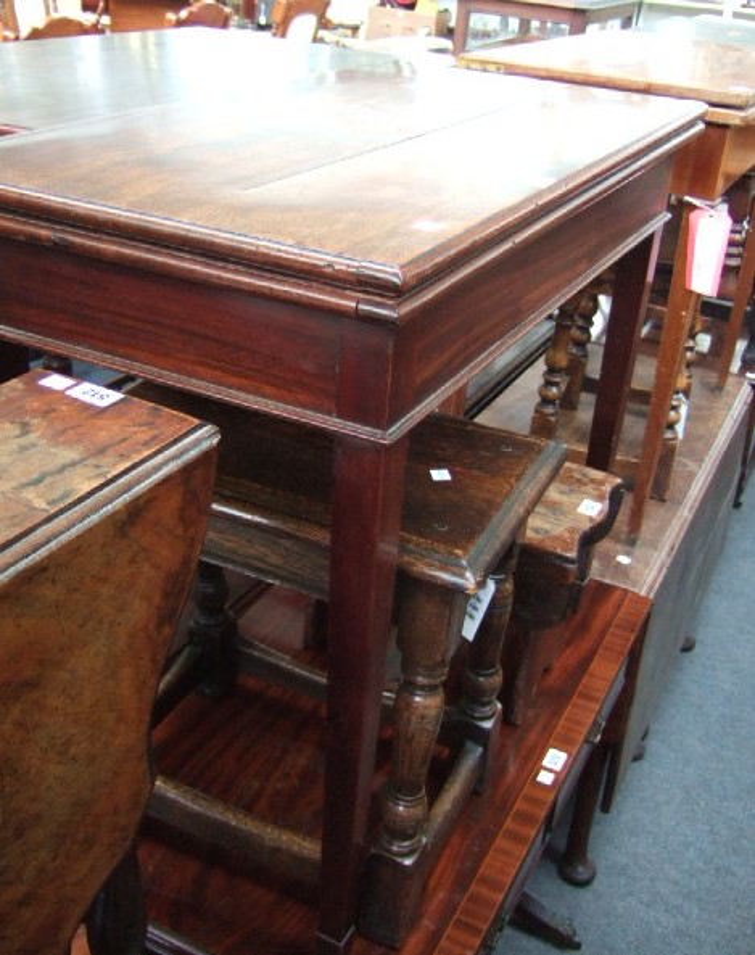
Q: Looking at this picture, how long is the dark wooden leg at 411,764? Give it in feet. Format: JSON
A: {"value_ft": 1.2}
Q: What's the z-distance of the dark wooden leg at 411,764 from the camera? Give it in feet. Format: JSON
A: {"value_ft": 5.2}
